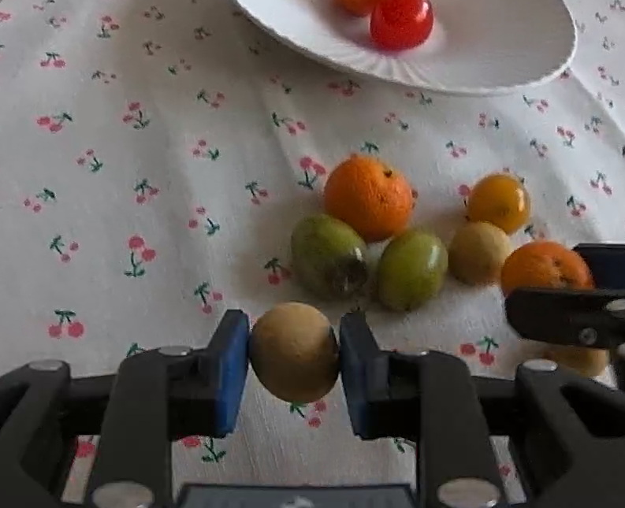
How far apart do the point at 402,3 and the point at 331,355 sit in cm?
23.6

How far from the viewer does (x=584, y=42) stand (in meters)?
0.374

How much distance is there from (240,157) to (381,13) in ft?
0.394

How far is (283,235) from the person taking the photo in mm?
245

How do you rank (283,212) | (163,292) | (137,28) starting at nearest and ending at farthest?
(163,292) < (283,212) < (137,28)

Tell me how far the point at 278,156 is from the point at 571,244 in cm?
14.6

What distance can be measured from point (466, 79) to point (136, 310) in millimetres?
198

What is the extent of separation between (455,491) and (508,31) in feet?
1.063

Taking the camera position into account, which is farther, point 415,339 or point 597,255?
point 415,339

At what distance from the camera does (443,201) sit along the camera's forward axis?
269 mm

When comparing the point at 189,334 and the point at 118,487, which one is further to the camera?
the point at 189,334

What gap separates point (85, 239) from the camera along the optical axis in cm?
23.1

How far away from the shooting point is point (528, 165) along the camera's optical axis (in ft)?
0.947

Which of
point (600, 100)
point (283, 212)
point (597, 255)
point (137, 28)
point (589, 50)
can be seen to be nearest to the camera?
point (597, 255)

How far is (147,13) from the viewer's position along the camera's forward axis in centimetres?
32.0

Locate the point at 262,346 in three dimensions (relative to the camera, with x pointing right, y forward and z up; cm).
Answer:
(-1.2, 13.7, -2.2)

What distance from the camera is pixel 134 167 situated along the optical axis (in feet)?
0.835

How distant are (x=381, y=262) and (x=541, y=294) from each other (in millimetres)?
67

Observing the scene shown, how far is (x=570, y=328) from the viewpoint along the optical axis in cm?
16.7

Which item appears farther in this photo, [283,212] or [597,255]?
[283,212]

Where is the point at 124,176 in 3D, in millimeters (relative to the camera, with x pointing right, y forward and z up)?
(-84, 252, 34)

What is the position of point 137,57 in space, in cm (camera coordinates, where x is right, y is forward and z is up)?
(-9.5, 29.6, 10.5)

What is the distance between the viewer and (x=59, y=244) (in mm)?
228
